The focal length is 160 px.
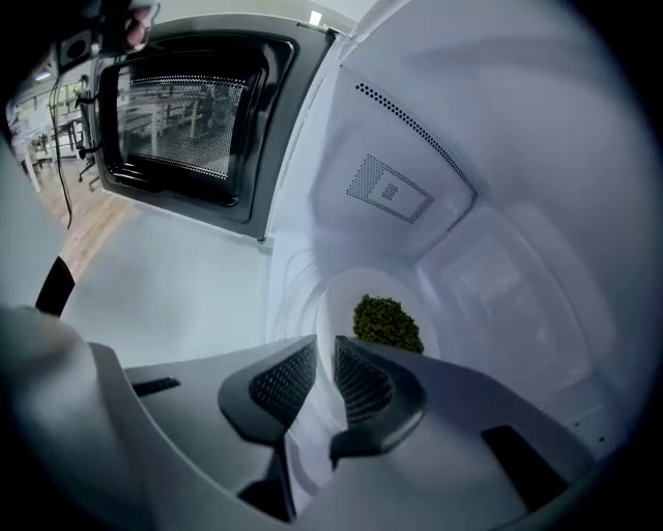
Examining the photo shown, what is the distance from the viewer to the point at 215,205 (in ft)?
0.554

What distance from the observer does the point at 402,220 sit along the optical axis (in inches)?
8.86

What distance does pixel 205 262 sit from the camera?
0.542 ft

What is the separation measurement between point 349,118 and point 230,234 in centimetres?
20.2

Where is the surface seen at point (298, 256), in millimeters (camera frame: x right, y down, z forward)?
(-34, -6, 172)

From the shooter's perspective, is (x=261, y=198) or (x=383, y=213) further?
(x=383, y=213)

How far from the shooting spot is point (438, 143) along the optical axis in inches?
4.91

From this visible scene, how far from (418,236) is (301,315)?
0.767ft

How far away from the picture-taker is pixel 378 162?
0.150 m

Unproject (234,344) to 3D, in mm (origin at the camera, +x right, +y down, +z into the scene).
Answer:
(-93, 81, 130)

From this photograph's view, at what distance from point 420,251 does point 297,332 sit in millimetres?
260

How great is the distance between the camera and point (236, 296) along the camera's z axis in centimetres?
16.1

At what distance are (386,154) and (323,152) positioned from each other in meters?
0.069

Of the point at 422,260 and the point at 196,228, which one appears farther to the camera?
the point at 422,260

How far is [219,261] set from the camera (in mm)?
175

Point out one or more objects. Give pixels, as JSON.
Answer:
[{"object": "dark-windowed door", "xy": [185, 124]}, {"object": "white plate", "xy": [337, 305]}]

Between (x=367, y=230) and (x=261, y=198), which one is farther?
(x=367, y=230)

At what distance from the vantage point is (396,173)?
16.5cm
